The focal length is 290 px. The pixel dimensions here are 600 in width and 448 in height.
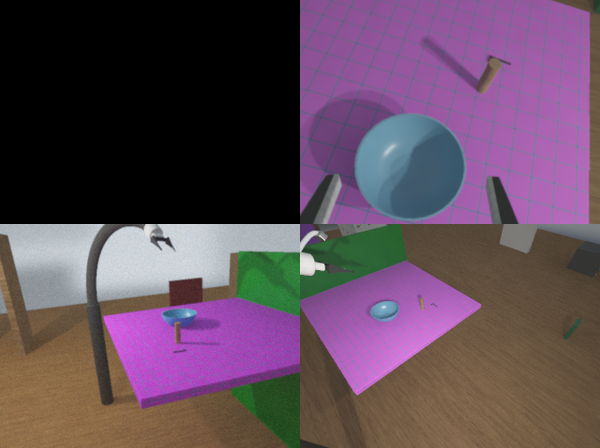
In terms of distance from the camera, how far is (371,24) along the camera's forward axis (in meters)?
0.573

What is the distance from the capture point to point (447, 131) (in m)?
0.439

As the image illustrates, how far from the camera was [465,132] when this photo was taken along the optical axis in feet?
1.660

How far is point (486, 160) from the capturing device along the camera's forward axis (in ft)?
1.605

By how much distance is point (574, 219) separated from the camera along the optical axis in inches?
18.57

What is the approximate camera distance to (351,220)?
1.329 feet

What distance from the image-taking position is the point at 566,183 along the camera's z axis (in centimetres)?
49.9

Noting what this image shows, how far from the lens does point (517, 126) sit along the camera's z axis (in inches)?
20.94

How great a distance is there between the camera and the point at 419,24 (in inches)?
23.51
